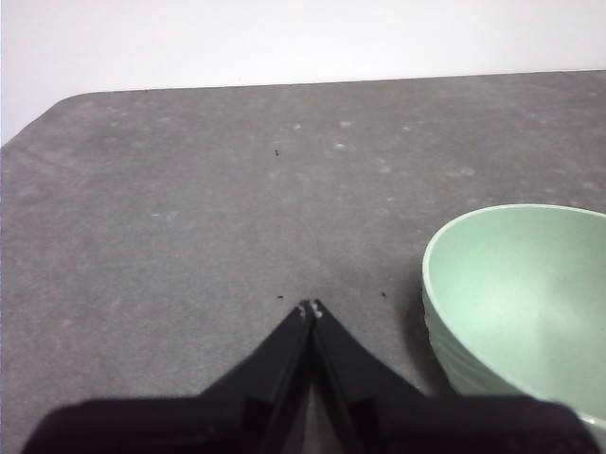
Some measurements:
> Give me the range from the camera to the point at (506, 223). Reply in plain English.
From the viewpoint of this photo, the point at (506, 223) is 26.0 cm away.
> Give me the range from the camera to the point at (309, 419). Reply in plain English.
From the viewpoint of this photo, the point at (309, 419) is 22.7 cm away.
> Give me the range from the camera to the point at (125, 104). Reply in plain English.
From the viewpoint of this photo, the point at (125, 104) is 68.1 cm away.
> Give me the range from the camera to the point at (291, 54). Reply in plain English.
From the viewpoint of this photo, the point at (291, 54) is 73.6 cm away.
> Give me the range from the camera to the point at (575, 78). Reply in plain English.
From the viewpoint of this photo, the point at (575, 78) is 73.9 cm away.
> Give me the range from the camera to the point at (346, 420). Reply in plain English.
From the viewpoint of this photo, the point at (346, 420) is 7.4 cm away.
